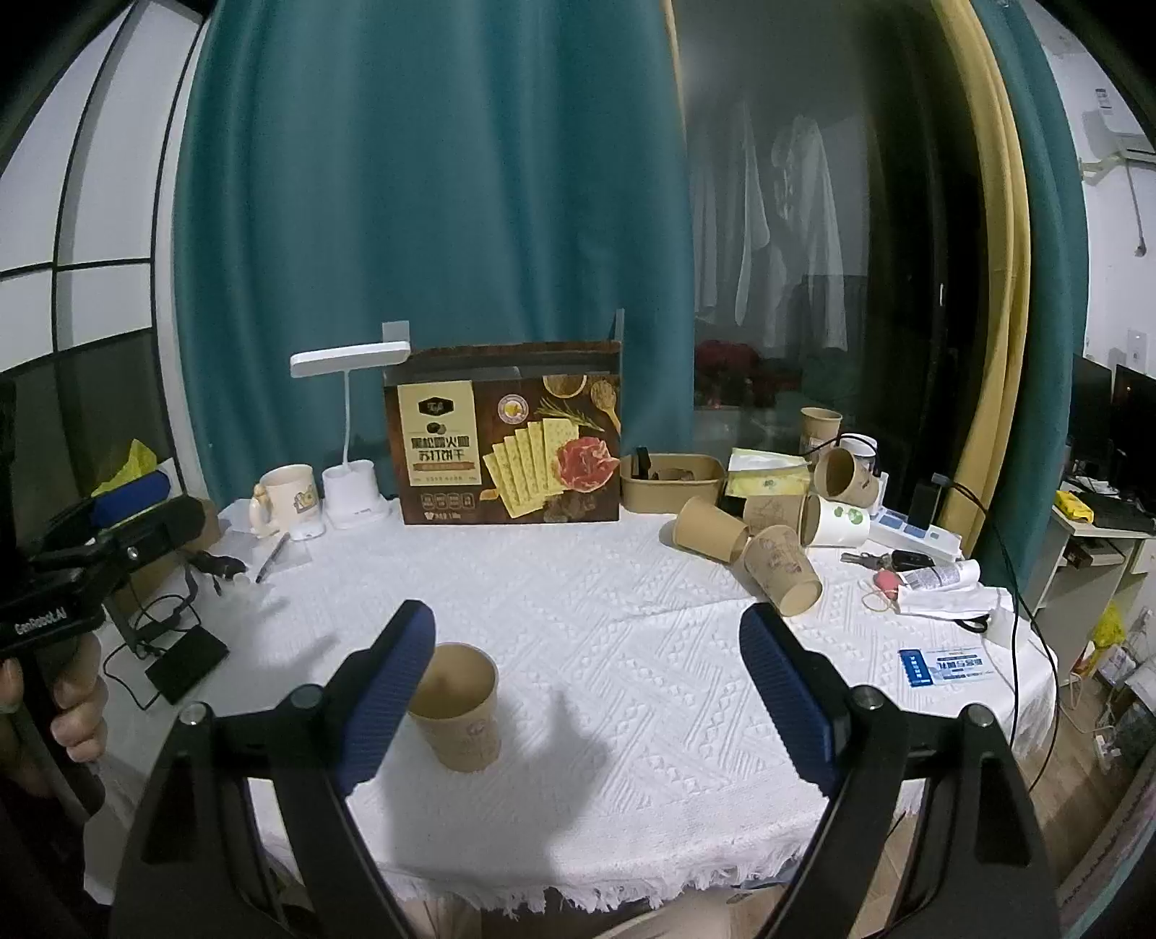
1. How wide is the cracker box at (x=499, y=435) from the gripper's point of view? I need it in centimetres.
32.9 cm
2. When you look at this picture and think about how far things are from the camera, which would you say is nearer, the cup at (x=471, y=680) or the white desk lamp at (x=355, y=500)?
The cup is the nearer one.
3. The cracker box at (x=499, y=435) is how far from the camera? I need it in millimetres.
Roughly 595 mm.
